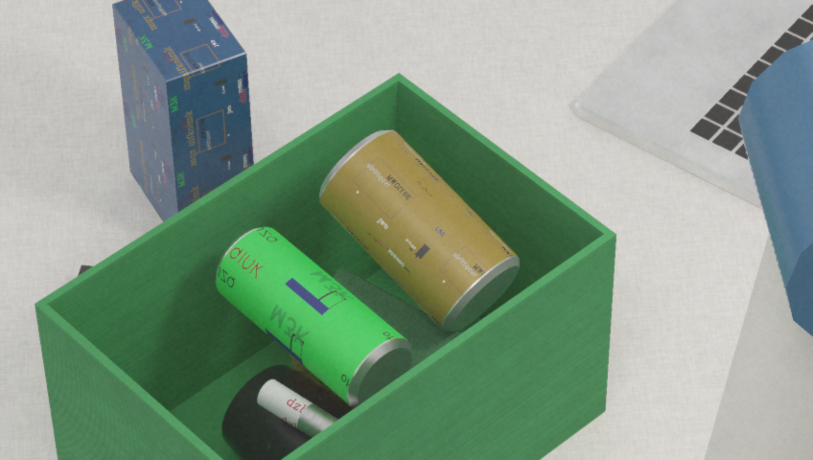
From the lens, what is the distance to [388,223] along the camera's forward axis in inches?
71.49

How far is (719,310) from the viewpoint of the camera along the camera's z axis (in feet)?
6.563

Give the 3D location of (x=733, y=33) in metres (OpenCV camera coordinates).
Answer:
(0.243, -0.146, 2.176)

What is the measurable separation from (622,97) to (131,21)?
38.1cm

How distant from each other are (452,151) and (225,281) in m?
0.181

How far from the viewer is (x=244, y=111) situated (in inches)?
78.02

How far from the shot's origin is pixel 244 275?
1.824 m

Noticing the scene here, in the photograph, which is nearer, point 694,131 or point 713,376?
point 713,376

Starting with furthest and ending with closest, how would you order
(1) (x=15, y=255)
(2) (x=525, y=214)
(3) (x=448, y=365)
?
(1) (x=15, y=255)
(2) (x=525, y=214)
(3) (x=448, y=365)

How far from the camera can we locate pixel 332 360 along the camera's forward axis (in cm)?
178.3

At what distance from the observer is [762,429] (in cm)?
142.6

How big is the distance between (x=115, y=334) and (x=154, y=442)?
123 mm

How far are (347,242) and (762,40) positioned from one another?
0.389m

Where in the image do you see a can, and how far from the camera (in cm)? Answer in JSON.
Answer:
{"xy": [312, 315], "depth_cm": 179.5}

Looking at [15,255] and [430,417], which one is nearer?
[430,417]

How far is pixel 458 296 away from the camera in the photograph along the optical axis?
1801 millimetres

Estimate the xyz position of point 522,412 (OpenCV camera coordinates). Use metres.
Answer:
(0.073, 0.116, 1.858)

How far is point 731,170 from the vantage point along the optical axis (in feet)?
6.815
